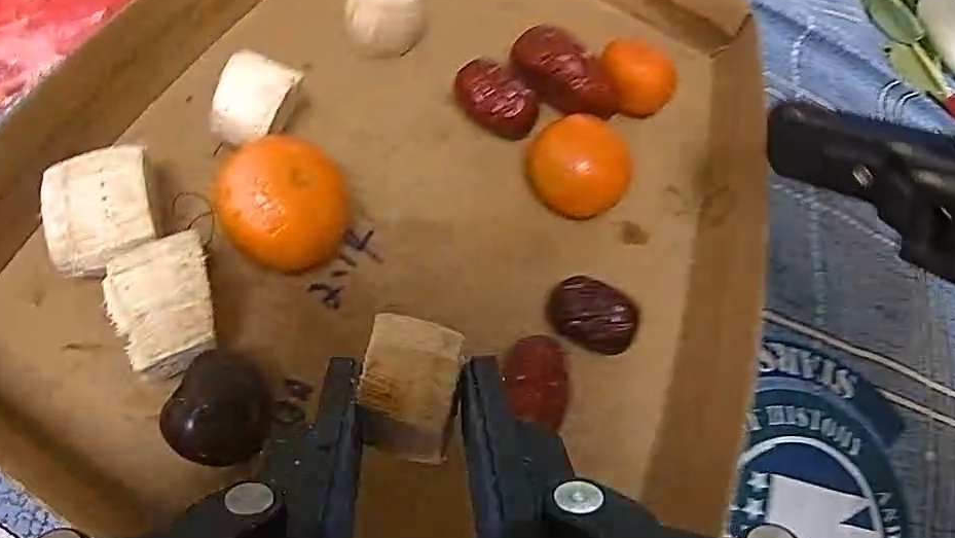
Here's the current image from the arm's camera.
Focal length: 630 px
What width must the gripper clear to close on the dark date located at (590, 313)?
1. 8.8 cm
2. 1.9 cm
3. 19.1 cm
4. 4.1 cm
2
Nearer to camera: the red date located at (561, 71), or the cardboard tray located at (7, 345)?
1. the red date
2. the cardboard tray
2
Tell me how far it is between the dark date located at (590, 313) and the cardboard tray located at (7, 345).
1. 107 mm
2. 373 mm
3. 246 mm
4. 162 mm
4
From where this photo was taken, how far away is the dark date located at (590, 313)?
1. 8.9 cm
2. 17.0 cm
2
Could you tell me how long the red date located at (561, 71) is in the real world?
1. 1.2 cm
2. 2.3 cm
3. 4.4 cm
3
